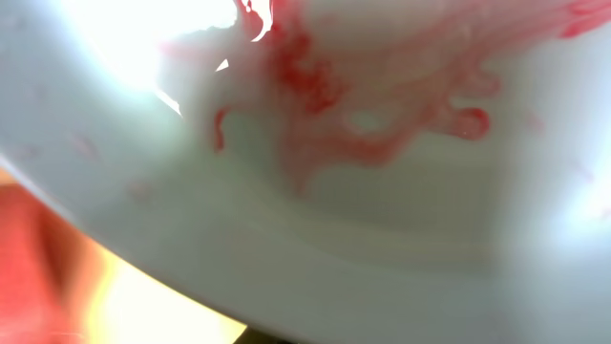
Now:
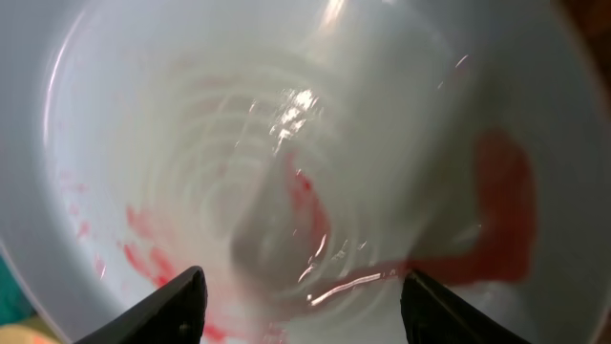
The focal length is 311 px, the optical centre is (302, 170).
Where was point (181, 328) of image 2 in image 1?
on the gripper
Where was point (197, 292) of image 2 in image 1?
on the gripper
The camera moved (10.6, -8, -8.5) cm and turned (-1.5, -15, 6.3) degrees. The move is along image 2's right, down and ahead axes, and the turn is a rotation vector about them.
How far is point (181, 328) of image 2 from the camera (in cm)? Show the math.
Same point in image 1: it moves with the camera, so can't triangulate
Depth by eye ≈ 8.0 cm
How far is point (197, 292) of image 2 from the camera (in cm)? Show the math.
Same point in image 1: it moves with the camera, so can't triangulate
Depth by eye ≈ 8.8 cm
